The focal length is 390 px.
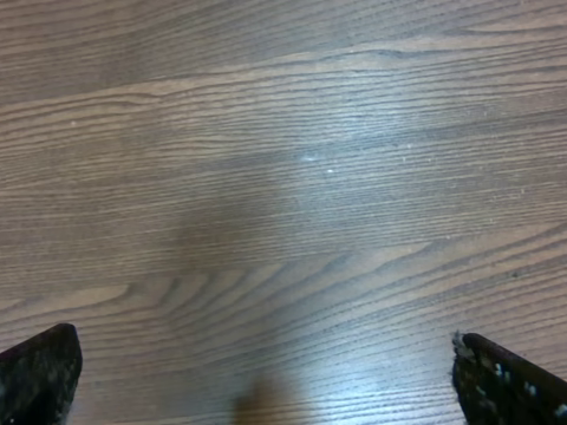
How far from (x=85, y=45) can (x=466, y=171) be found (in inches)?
12.75

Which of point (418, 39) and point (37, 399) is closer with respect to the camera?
point (37, 399)

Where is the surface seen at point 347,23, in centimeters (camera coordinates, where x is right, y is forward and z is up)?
(5.1, 30.3, 14.9)

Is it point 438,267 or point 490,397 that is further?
point 438,267

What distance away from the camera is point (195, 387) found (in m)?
0.33

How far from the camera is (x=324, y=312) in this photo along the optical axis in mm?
321

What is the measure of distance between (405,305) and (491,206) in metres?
0.11

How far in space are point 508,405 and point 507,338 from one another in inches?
11.40

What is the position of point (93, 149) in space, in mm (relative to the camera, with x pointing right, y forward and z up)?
(-156, 311, 52)

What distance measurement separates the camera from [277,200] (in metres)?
0.31

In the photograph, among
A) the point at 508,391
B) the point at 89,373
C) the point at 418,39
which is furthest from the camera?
the point at 89,373

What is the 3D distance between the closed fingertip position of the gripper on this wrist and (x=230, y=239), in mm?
225

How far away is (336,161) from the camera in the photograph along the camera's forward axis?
0.31m

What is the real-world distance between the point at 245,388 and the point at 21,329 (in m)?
0.20

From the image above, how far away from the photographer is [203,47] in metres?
0.30

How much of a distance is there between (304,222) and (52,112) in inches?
8.90

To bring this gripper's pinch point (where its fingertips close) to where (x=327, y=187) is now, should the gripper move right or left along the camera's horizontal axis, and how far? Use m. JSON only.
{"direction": "right", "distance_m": 0.039}

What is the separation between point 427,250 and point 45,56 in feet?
1.15

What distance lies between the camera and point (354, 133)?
12.18 inches

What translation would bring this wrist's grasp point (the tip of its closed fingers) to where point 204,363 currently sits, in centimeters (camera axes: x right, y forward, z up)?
(-6.3, 23.0, -9.5)

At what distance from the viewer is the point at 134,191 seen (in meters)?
0.31

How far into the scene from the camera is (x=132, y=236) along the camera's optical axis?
31.7cm

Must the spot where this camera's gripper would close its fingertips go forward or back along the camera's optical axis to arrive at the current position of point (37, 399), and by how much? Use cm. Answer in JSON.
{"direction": "back", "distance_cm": 1.7}

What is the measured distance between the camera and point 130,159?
0.31 metres

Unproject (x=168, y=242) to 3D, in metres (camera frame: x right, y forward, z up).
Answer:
(-0.096, 0.317, -0.025)

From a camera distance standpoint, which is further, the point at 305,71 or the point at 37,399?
the point at 305,71

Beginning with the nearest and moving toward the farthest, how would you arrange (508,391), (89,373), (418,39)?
(508,391) < (418,39) < (89,373)
